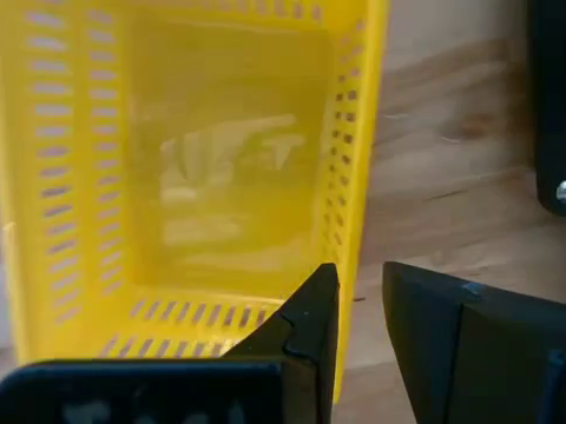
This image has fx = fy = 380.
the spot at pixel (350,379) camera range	21cm.
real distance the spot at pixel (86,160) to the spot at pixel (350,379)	17cm.
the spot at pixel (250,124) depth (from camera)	18cm.
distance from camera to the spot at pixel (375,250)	19cm.
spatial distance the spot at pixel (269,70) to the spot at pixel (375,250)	10cm.
